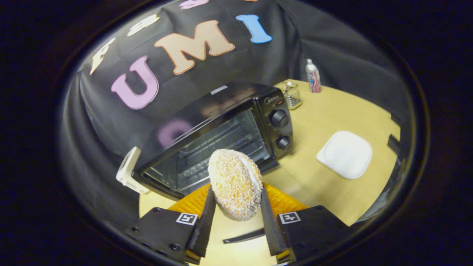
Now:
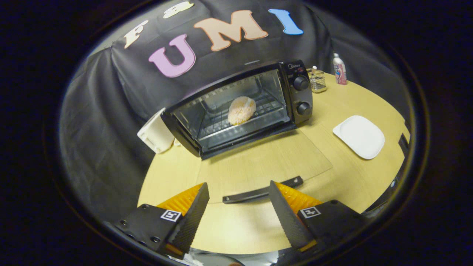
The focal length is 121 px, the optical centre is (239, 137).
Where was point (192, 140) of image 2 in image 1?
[171, 192]
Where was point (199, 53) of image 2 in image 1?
[161, 79]
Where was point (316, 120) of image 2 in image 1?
[297, 147]
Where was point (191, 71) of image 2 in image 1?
[156, 101]
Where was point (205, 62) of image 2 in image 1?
[169, 88]
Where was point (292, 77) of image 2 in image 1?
[270, 114]
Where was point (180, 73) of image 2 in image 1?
[144, 104]
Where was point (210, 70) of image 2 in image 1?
[174, 96]
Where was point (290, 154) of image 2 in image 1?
hidden
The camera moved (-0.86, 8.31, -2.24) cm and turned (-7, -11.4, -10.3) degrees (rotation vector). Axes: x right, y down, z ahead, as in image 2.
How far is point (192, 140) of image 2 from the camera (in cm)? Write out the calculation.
Match in image 1: (171, 192)
Lens distortion: too large to triangulate
Depth ~ 28.8 cm
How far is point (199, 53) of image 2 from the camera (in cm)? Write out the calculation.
Match in image 1: (161, 79)
Lens distortion: too large to triangulate
Depth ~ 48.4 cm
